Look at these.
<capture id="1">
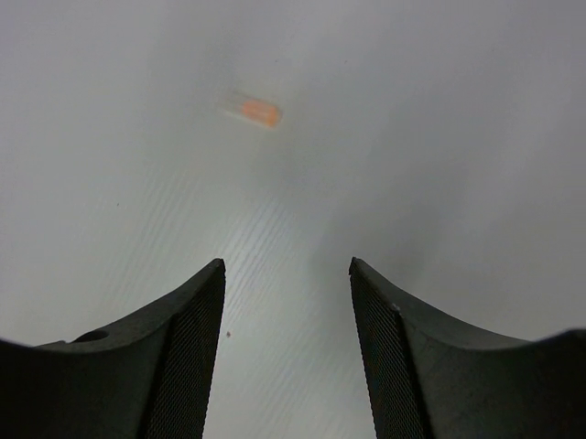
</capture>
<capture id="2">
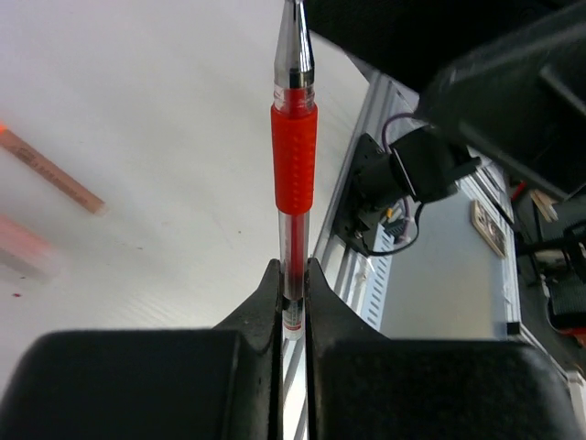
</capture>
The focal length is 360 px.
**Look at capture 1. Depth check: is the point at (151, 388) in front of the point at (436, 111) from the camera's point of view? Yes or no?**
yes

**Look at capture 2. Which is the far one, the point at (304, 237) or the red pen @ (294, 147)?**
The more distant is the point at (304, 237).

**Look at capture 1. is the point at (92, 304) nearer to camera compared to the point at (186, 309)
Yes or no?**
no

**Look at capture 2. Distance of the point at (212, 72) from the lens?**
39.1 cm or so.

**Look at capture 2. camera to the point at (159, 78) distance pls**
34.1 cm, roughly.

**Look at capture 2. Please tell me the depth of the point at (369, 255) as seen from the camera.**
Its depth is about 47.1 cm.

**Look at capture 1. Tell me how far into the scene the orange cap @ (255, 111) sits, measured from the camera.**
23.6 cm from the camera.

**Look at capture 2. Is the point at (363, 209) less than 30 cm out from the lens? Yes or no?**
no

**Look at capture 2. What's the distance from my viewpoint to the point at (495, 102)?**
Close to 8.4 cm.

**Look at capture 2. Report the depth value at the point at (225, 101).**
Approximately 39.2 cm.

